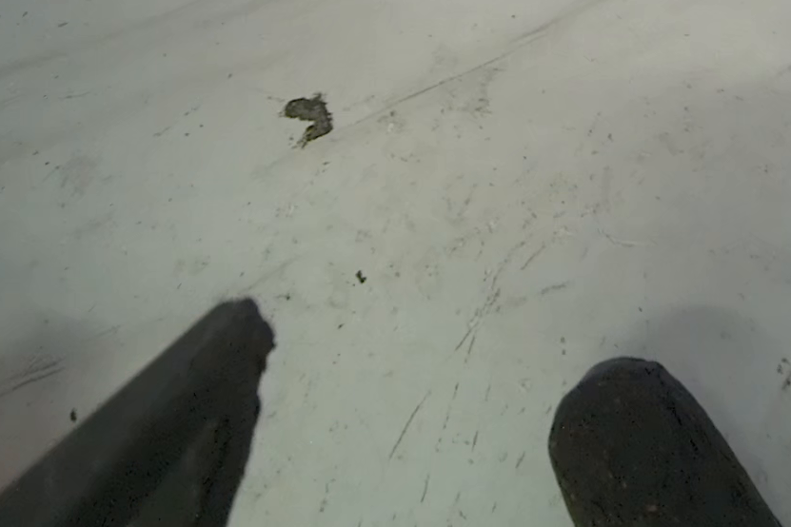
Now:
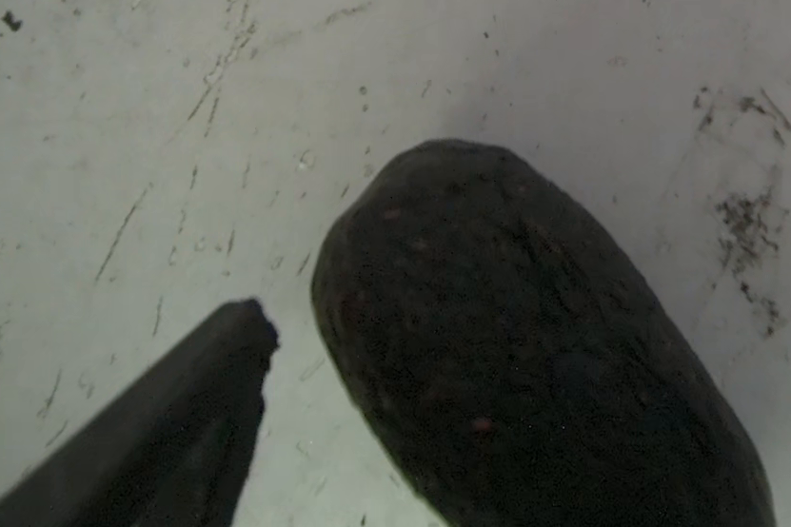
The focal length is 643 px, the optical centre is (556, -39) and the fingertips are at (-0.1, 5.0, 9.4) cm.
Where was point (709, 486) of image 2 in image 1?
out of view
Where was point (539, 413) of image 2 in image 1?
[684, 512]
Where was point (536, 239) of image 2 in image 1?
[680, 410]
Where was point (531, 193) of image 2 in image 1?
[676, 386]
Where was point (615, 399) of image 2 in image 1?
[729, 512]
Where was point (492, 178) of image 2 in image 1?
[654, 372]
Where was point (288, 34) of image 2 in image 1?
[519, 299]
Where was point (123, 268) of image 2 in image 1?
[407, 450]
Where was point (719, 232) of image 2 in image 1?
out of view
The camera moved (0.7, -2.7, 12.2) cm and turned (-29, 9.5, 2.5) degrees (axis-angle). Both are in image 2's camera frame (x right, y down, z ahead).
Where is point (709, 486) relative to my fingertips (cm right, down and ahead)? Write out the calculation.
In image 1: out of view, so can't triangulate
Depth ~ 9.9 cm
Right of the camera ~ 2.4 cm
Down from the camera ~ 7.6 cm
From the fingertips = (right, down, depth) - fingertips = (2.4, 7.6, 9.9) - (-0.1, 5.0, 9.4) = (2.5, 2.6, 0.5) cm
Would the fingertips close on that exact spot? no
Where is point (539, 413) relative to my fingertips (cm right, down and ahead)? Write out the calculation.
In image 1: (684, 512)
Lens distortion: small
With the camera's turn undone = (684, 512) rotated by (29, -9.5, -2.5) degrees = (570, 86)
Parallax in y = 86 - 413 = -327 px
Pixels from centre = 86 - (-39) = 125 px
Depth = (focal length * move down - pixels from centre * move ahead) / parallax = (643 * (-2.7) - 125 * 12.2) / (-327) = (-1736.1 - 1525) / (-327) = -3261.1 / (-327) = 10.0 cm
Right of the camera ~ -0.3 cm
Down from the camera ~ 6.6 cm
From the fingertips = (right, down, depth) - fingertips = (-0.3, 6.6, 10.0) - (-0.1, 5.0, 9.4) = (-0.2, 1.6, 0.6) cm
Would the fingertips close on that exact spot? maybe
